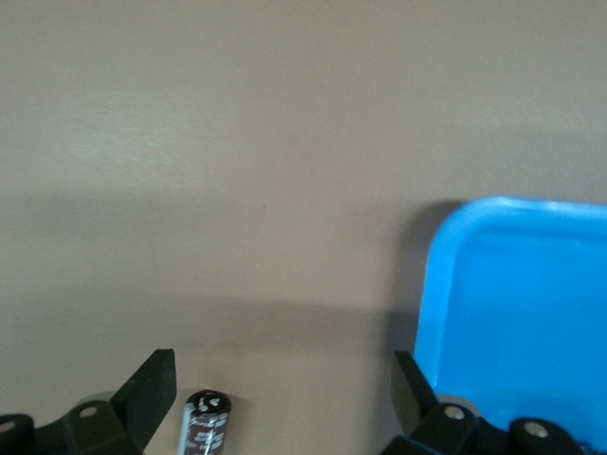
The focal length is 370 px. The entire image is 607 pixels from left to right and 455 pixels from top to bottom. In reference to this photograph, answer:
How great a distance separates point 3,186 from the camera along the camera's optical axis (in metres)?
0.248

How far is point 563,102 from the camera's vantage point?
8.62 inches

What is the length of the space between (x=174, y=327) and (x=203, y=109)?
0.148 meters

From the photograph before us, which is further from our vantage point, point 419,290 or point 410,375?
point 419,290

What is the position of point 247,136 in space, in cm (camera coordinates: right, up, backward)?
(-3.8, 6.0, -23.3)

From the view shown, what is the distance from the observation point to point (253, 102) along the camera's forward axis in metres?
0.230

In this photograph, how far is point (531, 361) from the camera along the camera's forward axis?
0.239 m

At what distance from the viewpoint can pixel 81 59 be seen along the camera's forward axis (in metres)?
0.233

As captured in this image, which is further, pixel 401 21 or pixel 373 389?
pixel 373 389

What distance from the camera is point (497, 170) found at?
0.743ft

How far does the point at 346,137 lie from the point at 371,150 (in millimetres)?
17

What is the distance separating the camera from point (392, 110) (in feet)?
0.740

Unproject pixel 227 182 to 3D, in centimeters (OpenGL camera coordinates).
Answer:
(-5.1, 3.2, -23.8)

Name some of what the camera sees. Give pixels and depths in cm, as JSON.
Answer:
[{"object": "electrolytic capacitor", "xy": [207, 425], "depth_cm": 23.1}]

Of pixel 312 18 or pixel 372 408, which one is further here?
pixel 372 408

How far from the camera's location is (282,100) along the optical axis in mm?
229

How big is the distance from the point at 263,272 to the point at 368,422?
0.420 feet

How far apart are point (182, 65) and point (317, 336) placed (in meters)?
0.195
